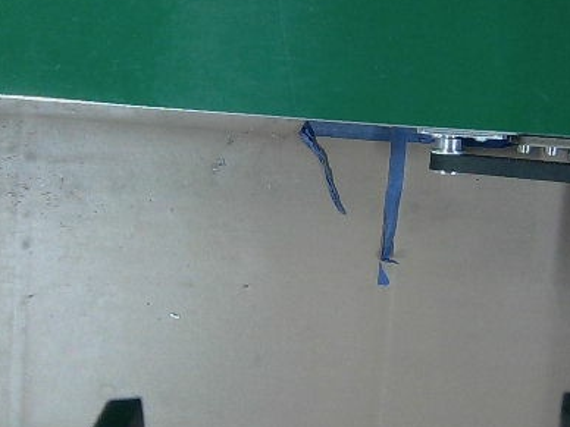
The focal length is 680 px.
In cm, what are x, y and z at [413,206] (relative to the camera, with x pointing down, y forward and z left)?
(-0.5, 45.4, -8.6)

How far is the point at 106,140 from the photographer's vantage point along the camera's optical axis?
0.46m

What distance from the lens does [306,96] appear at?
0.38 meters

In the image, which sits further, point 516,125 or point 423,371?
point 423,371

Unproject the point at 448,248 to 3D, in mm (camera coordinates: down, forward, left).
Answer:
(23, 458, -110)

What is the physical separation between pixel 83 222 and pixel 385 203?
0.671 ft

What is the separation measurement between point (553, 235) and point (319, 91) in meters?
0.20

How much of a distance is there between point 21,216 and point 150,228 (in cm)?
8.8

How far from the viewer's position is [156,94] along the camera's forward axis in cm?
37.7

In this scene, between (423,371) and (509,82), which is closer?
(509,82)

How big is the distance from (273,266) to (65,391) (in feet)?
0.56

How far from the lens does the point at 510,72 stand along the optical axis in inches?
14.50

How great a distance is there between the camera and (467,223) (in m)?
0.46

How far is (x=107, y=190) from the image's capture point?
46.2 centimetres

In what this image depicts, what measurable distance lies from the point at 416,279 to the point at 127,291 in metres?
0.20

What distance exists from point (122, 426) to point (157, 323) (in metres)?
0.35

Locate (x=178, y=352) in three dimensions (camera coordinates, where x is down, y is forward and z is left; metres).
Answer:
(0.095, 0.479, 0.073)

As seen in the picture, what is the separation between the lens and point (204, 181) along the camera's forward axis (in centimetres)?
45.8

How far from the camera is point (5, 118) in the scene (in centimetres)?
45.7

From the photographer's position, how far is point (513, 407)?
47.3cm

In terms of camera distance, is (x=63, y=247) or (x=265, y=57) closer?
(x=265, y=57)
